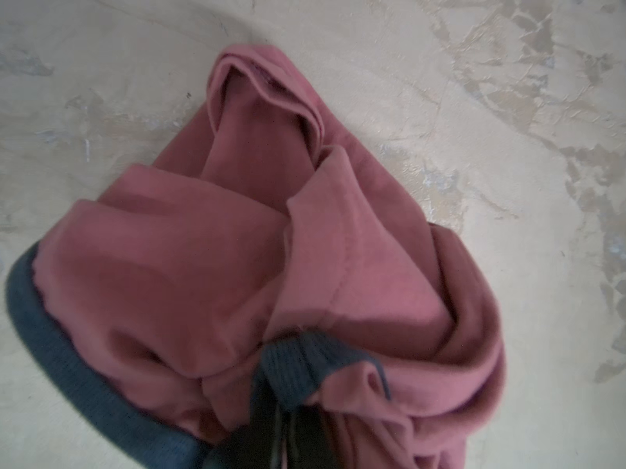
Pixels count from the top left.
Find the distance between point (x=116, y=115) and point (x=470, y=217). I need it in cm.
Around 23.7 centimetres
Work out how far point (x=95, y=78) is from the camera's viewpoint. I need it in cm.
Around 13.5 centimetres
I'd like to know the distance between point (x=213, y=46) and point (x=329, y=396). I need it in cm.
Around 18.0 centimetres
